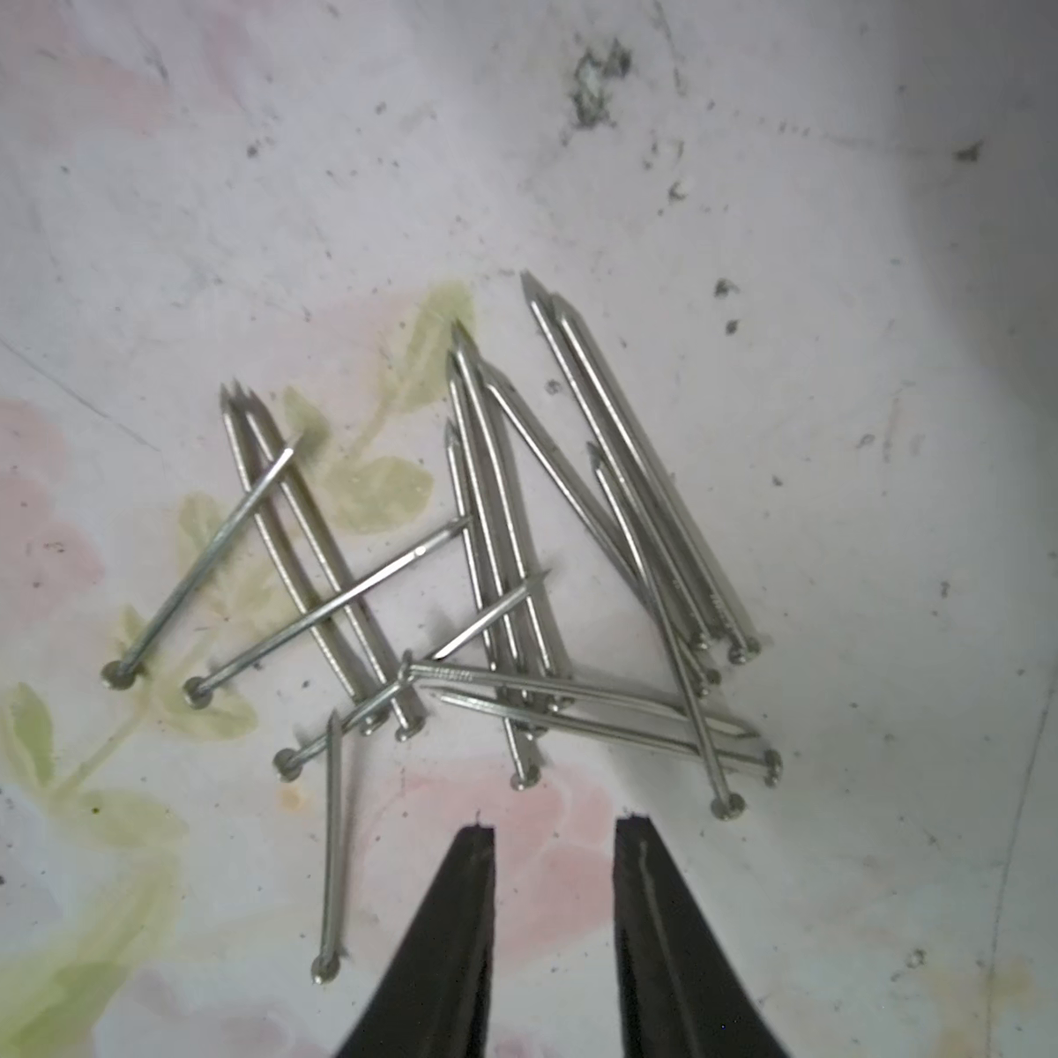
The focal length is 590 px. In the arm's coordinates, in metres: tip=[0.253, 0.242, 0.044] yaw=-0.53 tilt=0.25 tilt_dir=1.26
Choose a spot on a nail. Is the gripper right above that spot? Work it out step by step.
Nail: at (118, 674)
Where the gripper would land: (560, 738)
Gap right in the image ≈ -0.104 m
Gap up in the image ≈ 0.007 m
Image right, in the arm's axes = (cos(yaw), sin(yaw)) = (cos(-0.53), sin(-0.53)) = (0.863, -0.506)
Image up, in the arm's axes = (-sin(yaw), cos(yaw)) = (0.506, 0.863)
Move = gap right · image right + gap up · image up = -0.104 · (0.863, -0.506) + 0.007 · (0.506, 0.863) = (-0.086, 0.059) m
Target = tip + move = (0.253, 0.242) + (-0.086, 0.059) = (0.167, 0.301) m
Distance to move = √((-0.086)² + 0.059²) = 0.104 m
Lined up (within 0.02 m)? 0.104 ≥ 0.02, so no
